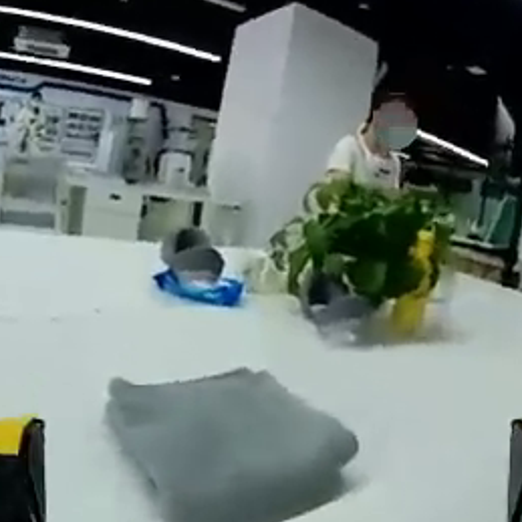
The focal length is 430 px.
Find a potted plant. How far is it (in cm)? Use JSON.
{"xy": [363, 248], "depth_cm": 79.9}
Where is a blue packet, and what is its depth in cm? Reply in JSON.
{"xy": [224, 293], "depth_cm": 79.9}
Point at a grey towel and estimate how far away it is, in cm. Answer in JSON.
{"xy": [238, 456], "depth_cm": 30.1}
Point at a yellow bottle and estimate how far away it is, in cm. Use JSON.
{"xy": [410, 309], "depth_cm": 81.3}
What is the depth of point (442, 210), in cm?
85.8
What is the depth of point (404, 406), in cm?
51.0
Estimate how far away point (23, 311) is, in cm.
53.1
